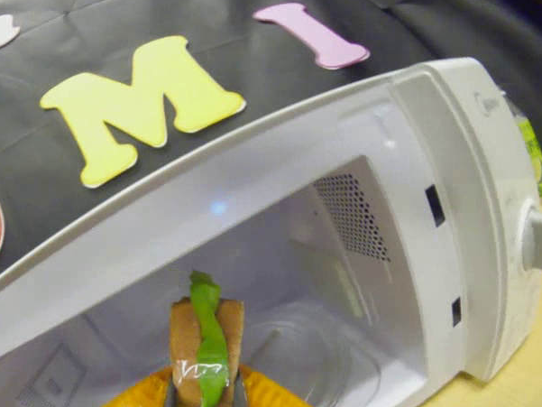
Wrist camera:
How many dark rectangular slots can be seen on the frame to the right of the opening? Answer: Two
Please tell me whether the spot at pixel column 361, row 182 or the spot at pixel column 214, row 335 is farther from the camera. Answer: the spot at pixel column 361, row 182
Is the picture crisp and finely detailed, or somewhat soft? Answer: Somewhat soft
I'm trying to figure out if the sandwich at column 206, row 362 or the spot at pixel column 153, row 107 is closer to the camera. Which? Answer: the sandwich at column 206, row 362
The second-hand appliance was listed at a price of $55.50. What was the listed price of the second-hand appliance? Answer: $55.50
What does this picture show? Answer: A gripper holds a brown item with a green strip on it at the opening of a white microwave, with a yellow letter M and a pink letter I on a black surface behind.
